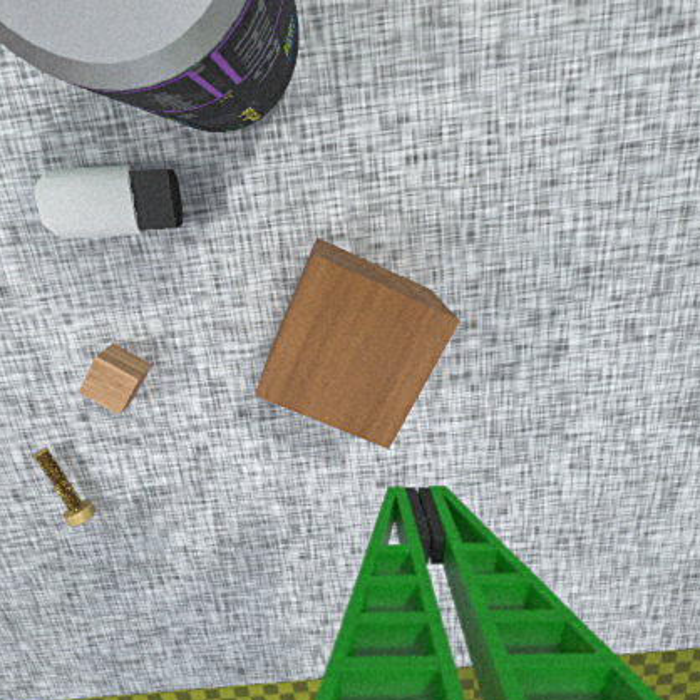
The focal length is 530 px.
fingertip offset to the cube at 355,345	0 inches to the left; 0 inches up; 4 inches forward
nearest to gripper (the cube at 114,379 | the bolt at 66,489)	The cube
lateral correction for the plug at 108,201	Left
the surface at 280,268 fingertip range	6 inches
